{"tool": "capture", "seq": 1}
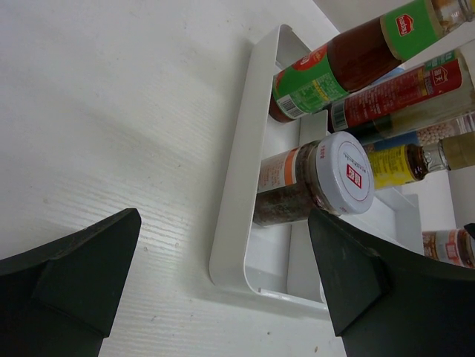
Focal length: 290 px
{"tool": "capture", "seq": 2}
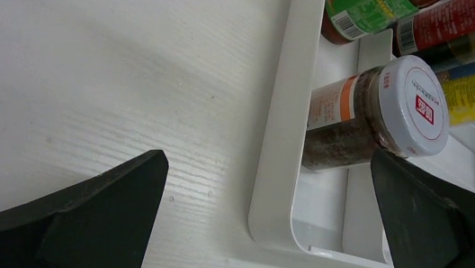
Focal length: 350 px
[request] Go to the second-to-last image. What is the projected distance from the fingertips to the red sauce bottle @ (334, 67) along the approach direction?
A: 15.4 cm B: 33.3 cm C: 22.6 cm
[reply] A
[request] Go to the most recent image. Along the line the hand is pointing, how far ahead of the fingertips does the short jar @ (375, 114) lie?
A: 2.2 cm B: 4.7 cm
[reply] B
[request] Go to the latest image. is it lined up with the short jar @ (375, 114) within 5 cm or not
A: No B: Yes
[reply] A
